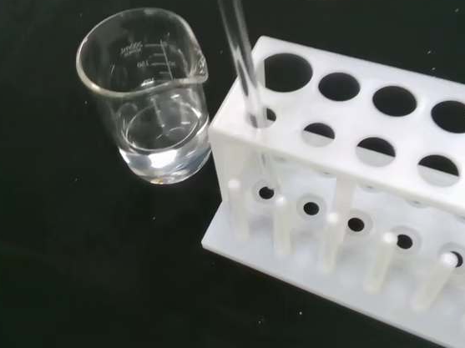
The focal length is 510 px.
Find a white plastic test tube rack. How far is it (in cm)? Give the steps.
Position in the image: (371, 230)
Opposite edges: (331, 299), (387, 67)
Size in pixels = √((387 − 331)² + (299 − 67)²) = 239 px
Physical size ≈ 13.5 cm
Depth = focal length × physical size ÷ size in pixels = 510 × 13.5 ÷ 239 = 28.8 cm
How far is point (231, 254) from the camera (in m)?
0.316
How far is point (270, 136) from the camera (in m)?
0.256
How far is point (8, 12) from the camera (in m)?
0.465
